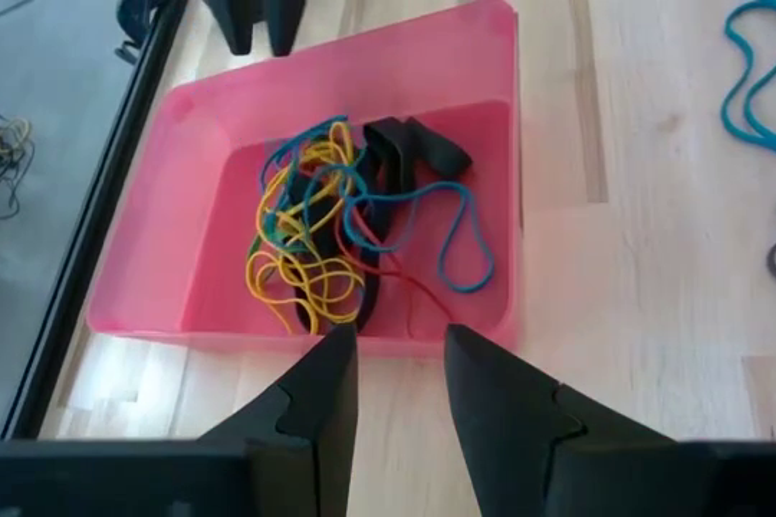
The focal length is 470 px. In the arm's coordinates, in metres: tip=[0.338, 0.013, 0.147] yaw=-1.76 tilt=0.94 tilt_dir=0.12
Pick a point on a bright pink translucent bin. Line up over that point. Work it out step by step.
Bright pink translucent bin: pixel (424, 69)
Going straight down, the gripper lands at: (496, 439)
Offset right in the image ~ -0.005 m
Offset up in the image ~ 0.209 m
Image right, in the arm's axes = (cos(yaw), sin(yaw)) = (cos(-1.76), sin(-1.76)) = (-0.188, -0.982)
Image up, in the arm's axes = (-sin(yaw), cos(yaw)) = (0.982, -0.188)
Move = offset right * image right + offset up * image up = -0.005 * (-0.188, -0.982) + 0.209 * (0.982, -0.188) = (0.206, -0.034) m
Goal = tip + move = (0.338, 0.013) + (0.206, -0.034) = (0.544, -0.021) m
Distance to move = sqrt(0.206**2 + (-0.034)**2) = 0.209 m
Lined up before moving (within 0.02 m)? 0.209 >= 0.02, so no
